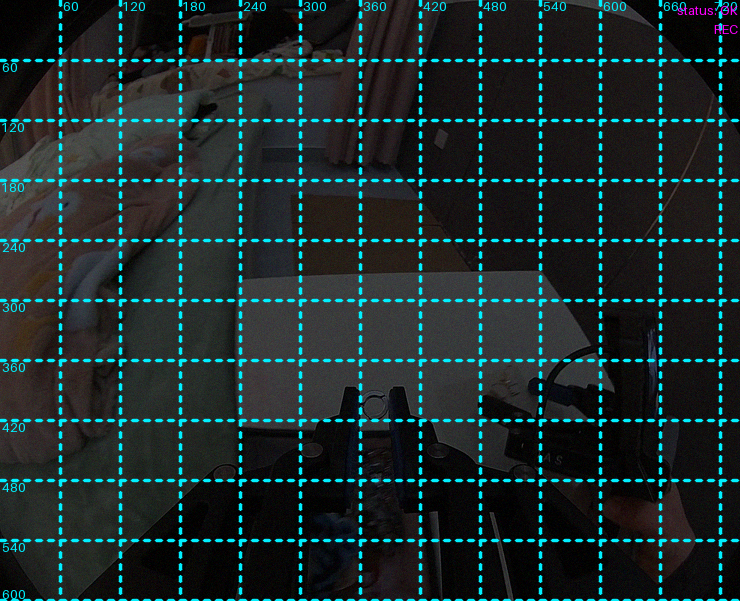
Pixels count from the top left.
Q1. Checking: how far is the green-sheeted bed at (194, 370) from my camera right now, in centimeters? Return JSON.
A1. {"result_cm": 20.7}

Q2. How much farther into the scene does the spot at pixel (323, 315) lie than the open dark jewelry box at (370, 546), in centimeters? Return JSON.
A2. {"result_cm": 13.2}

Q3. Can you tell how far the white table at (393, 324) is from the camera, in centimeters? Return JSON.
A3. {"result_cm": 27.9}

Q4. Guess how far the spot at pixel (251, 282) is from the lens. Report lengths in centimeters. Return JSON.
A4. {"result_cm": 27.2}

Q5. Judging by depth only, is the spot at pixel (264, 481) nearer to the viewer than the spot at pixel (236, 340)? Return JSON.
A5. {"result": true}

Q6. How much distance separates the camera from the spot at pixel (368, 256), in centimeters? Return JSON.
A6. {"result_cm": 102.1}

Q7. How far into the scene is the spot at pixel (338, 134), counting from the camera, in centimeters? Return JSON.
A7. {"result_cm": 124.6}

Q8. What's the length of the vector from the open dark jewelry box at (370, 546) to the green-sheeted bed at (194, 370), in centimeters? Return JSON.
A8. {"result_cm": 19.2}

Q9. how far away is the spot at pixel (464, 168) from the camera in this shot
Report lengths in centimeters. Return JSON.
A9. {"result_cm": 103.0}

